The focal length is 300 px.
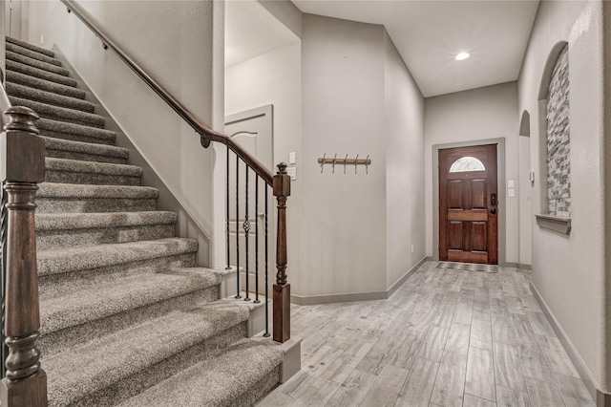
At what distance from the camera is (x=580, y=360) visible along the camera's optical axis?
1749 millimetres

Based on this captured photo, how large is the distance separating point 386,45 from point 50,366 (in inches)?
147

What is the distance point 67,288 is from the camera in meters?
1.47

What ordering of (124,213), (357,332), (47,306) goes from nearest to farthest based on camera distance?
1. (47,306)
2. (124,213)
3. (357,332)

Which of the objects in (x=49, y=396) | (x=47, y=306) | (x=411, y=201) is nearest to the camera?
(x=49, y=396)

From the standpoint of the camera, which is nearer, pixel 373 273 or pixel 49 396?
pixel 49 396

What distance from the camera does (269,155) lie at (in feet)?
10.6

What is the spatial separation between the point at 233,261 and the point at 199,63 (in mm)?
1982

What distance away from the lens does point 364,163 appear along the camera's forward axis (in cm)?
320

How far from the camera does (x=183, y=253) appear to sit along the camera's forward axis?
2025 millimetres

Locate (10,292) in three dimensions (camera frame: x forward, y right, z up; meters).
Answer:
(0.83, -0.81, -0.25)

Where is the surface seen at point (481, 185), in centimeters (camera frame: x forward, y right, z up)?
(489, 284, 28)

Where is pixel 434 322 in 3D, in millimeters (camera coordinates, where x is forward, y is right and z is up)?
(2561, 1093, -1004)

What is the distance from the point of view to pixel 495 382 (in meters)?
1.70

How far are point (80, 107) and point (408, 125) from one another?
3.80 metres

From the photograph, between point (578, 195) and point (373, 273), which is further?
point (373, 273)

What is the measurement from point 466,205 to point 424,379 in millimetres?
3960

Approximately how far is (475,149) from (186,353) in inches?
201

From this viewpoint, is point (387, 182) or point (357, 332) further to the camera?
point (387, 182)

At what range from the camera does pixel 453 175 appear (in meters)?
5.13

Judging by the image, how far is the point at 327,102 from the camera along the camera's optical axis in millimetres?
3098

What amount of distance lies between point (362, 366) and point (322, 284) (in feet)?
4.03

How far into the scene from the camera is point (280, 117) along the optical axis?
3.15 m
